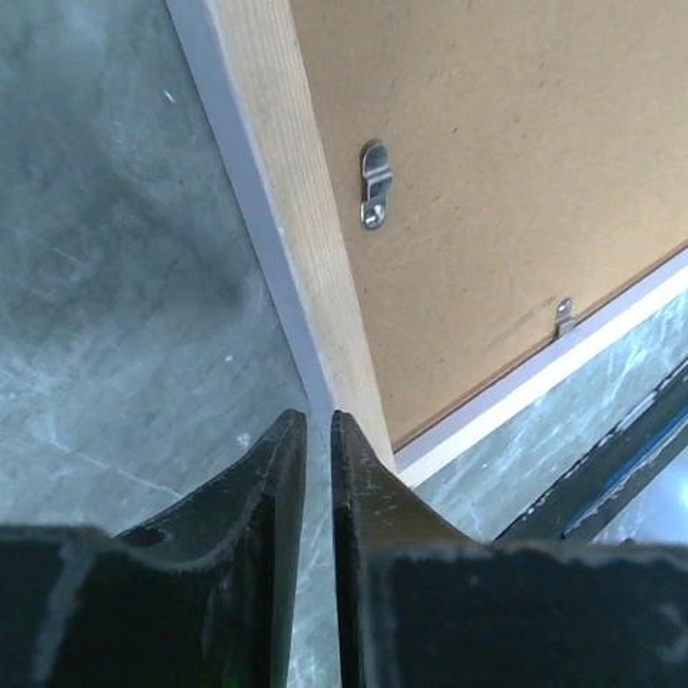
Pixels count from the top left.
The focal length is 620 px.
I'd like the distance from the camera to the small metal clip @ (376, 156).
About 155 millimeters.
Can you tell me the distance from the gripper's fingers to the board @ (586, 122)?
About 129 millimeters.
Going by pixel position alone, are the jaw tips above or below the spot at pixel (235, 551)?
Above.
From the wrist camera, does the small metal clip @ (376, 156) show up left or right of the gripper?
Right.
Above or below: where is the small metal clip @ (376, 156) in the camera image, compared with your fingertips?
Above.
